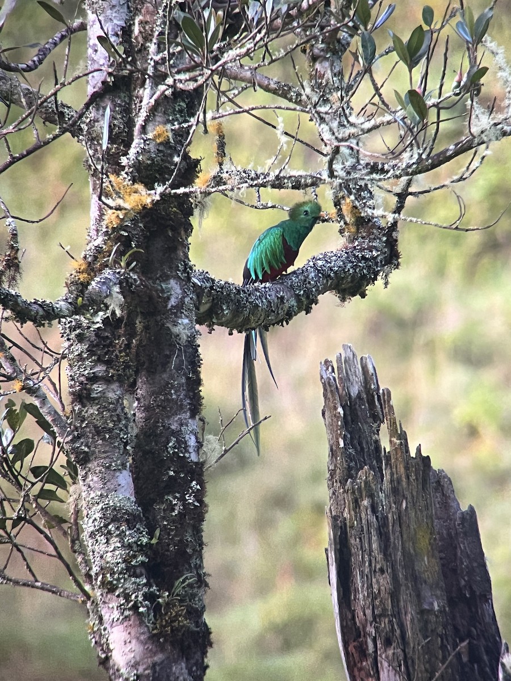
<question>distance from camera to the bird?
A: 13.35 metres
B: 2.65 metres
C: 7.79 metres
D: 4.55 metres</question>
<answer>B</answer>
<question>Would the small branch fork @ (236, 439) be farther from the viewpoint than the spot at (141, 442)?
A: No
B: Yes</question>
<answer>B</answer>
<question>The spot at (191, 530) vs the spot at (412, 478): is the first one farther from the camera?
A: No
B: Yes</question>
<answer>A</answer>
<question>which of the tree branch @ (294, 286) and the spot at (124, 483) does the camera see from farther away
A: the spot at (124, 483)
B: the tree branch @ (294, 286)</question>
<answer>B</answer>
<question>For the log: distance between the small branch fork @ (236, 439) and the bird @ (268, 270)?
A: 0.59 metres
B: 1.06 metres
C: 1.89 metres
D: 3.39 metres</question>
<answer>A</answer>
